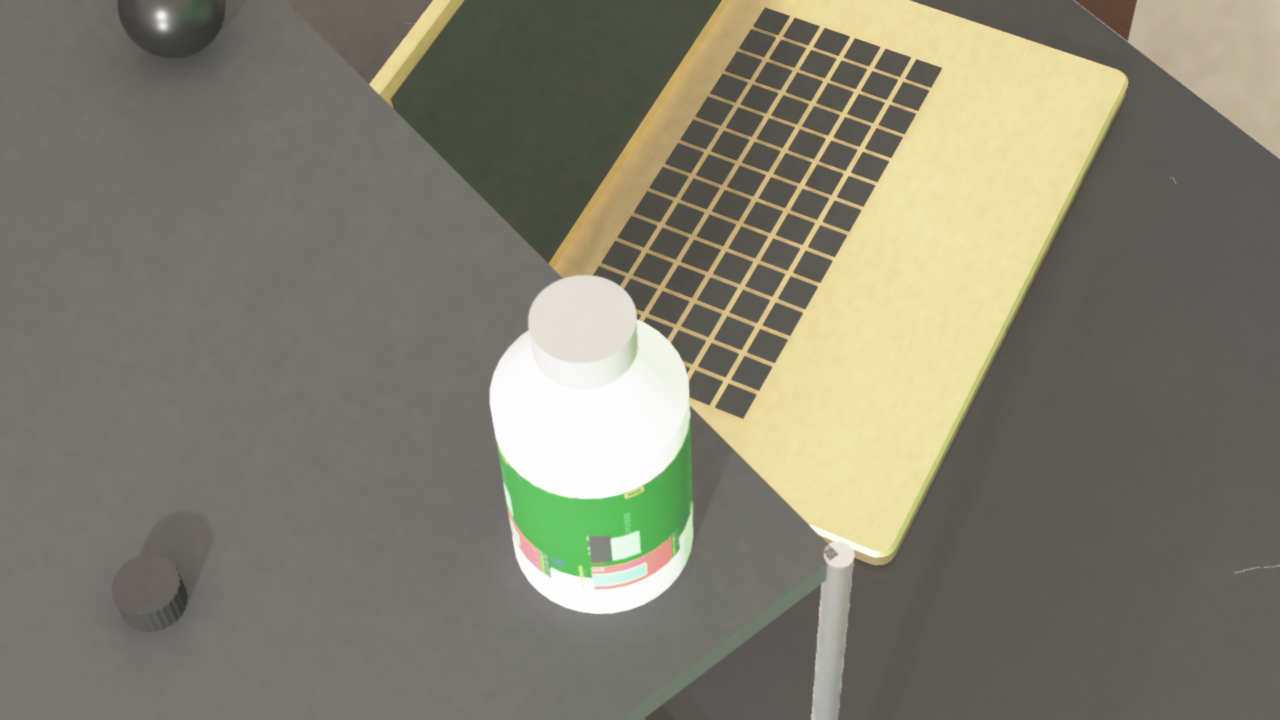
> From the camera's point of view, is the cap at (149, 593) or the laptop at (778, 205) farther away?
Of the laptop at (778, 205) and the cap at (149, 593), the camera is farther from the laptop.
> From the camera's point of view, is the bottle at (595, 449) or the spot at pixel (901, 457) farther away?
Of the spot at pixel (901, 457) and the bottle at (595, 449), the camera is farther from the spot at pixel (901, 457).
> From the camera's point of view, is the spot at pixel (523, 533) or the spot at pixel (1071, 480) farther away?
Of the spot at pixel (1071, 480) and the spot at pixel (523, 533), the camera is farther from the spot at pixel (1071, 480).
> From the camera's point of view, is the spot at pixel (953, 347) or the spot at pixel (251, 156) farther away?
Of the spot at pixel (251, 156) and the spot at pixel (953, 347), the camera is farther from the spot at pixel (953, 347).
